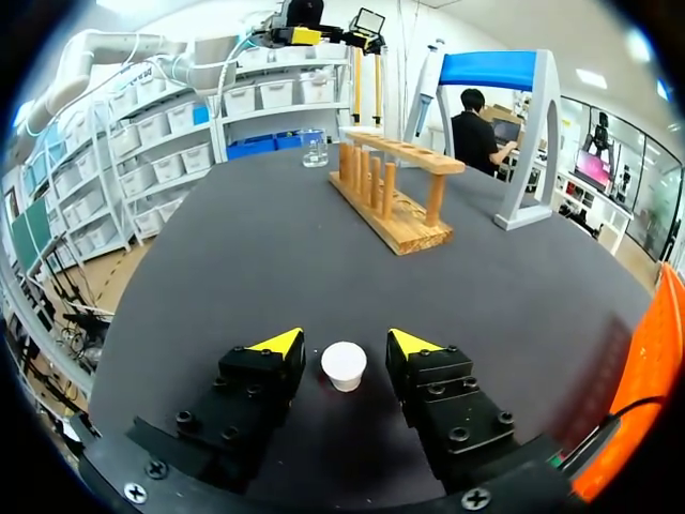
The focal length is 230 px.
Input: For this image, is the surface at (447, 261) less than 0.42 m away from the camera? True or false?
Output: true
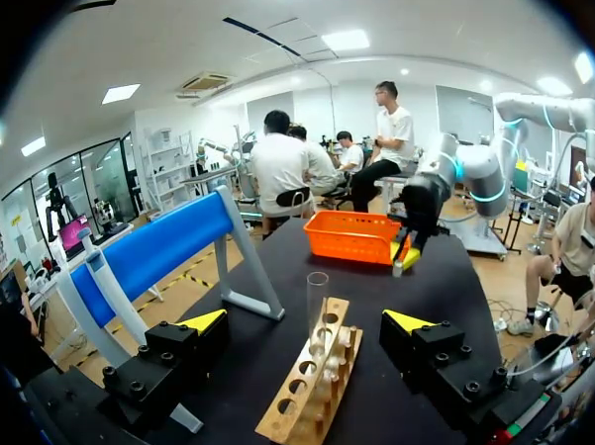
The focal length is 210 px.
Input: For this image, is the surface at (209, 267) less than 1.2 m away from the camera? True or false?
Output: false
